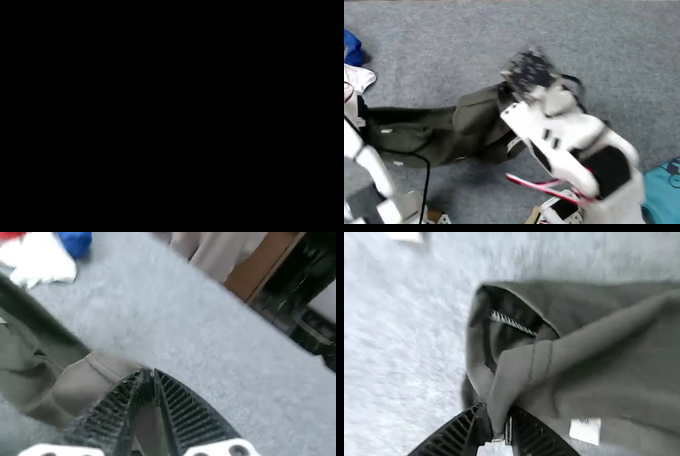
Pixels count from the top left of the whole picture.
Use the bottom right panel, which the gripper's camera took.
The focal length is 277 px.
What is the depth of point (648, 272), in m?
0.212
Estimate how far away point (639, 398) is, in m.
0.194
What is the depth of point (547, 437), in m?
0.103
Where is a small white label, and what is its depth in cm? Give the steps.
Pixel: (584, 430)
Endpoints: (569, 429), (600, 431)
Size in pixels = sqrt((600 - 569)^2 + (431 - 429)^2) = 31 px
Real size: about 2.3 cm
Distance from the camera = focal length * real size / size in pixels = 277 * 2.3 / 31 = 20.6 cm
